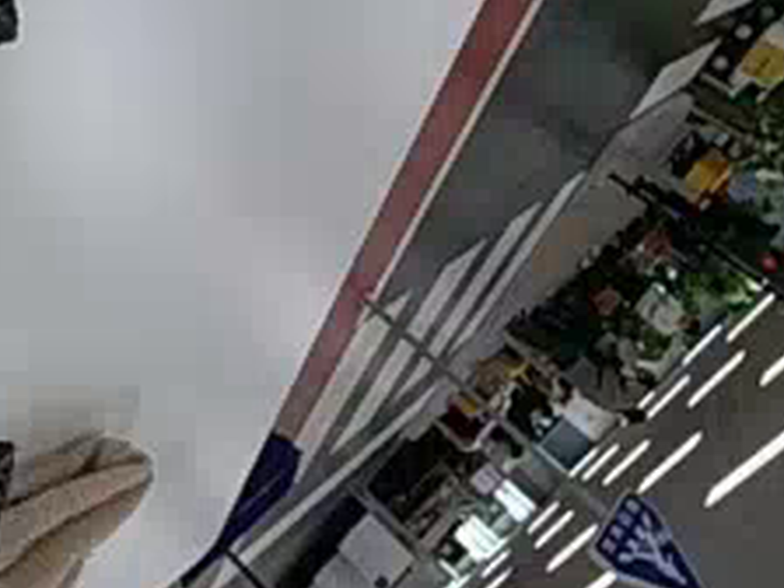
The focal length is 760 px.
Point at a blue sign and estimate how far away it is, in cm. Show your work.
Position in the image: (635, 551)
Opposite edges: (608, 523), (701, 585)
Apparent size = sqrt((701 - 608)**2 + (585 - 523)**2) = 112 px
Physical size ~ 44.6 cm
Distance = focal length * physical size / apparent size = 760 * 44.6 / 112 = 302.6 cm
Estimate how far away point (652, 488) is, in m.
8.335
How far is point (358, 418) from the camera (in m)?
6.303
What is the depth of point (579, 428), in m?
10.429
